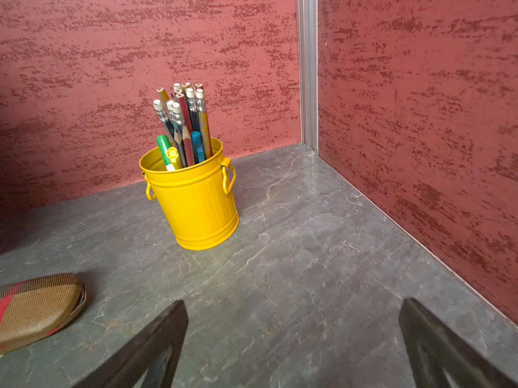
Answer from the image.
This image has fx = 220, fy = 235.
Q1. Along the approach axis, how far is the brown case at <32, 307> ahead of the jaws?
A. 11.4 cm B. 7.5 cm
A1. B. 7.5 cm

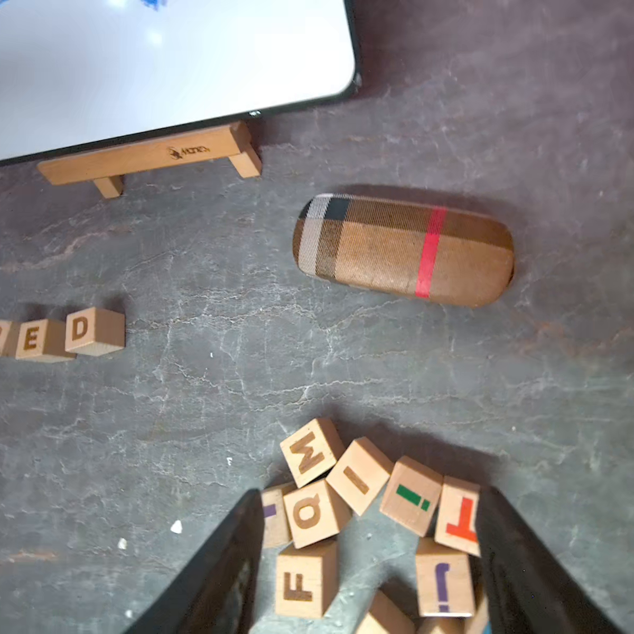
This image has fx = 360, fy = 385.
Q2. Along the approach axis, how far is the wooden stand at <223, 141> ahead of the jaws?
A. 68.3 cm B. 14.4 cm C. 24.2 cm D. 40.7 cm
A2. C. 24.2 cm

